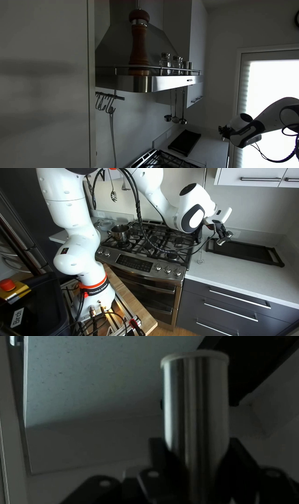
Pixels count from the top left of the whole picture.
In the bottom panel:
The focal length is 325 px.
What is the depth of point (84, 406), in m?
0.689
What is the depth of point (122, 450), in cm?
75.4
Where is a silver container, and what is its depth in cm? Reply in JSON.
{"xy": [195, 402], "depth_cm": 14.0}
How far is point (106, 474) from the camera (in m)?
0.728
